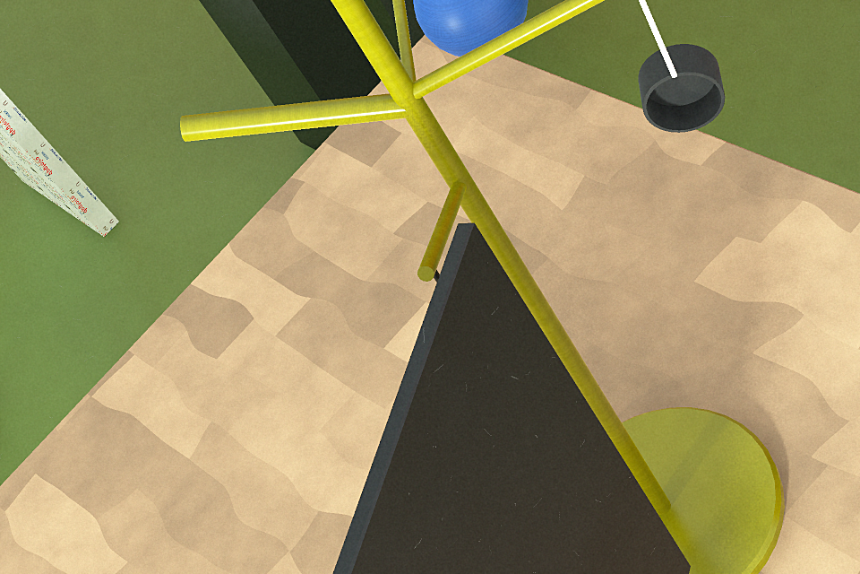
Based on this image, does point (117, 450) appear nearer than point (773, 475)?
No

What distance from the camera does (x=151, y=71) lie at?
3052 mm

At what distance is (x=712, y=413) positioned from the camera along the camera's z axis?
1.041 metres

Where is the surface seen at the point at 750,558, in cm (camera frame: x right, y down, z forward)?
(20.1, 17.0, 96.5)

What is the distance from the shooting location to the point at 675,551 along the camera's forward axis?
33.75 inches

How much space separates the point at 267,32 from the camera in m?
2.351

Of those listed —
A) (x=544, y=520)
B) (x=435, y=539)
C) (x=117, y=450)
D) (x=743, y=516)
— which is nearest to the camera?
(x=435, y=539)

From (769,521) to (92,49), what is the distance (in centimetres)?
248.0

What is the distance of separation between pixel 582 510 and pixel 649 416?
32.1 cm

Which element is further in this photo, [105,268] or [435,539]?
[105,268]

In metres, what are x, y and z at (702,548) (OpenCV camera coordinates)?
(0.174, 0.167, 0.983)

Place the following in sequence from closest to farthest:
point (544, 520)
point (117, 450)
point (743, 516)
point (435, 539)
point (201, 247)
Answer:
point (435, 539) < point (544, 520) < point (743, 516) < point (117, 450) < point (201, 247)

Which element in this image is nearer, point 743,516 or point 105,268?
point 743,516

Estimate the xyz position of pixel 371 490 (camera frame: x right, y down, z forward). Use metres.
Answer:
(-0.022, 0.078, 0.589)

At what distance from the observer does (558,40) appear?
2599mm

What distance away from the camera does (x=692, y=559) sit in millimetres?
982

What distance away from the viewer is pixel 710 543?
3.226 feet

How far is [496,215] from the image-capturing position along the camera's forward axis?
125.9 centimetres

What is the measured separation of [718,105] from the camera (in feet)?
2.422

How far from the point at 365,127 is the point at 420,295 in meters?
0.221

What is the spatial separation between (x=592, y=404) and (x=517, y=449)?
0.763 ft

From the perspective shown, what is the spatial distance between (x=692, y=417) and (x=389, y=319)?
0.962ft

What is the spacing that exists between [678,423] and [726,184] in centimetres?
22.2
